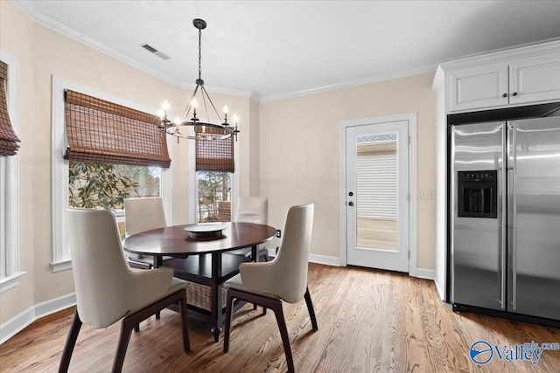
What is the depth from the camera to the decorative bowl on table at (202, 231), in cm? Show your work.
Opposite edges: (184, 229), (226, 227)
Real span across the line of sight ≈ 35.4 cm
Span in pixels = sqrt((226 - 184)^2 + (229 - 227)^2) = 42 px
Focal length ≈ 250 px
Depth = focal length * real span / span in pixels = 250 * 35.4 / 42 = 210.7 cm
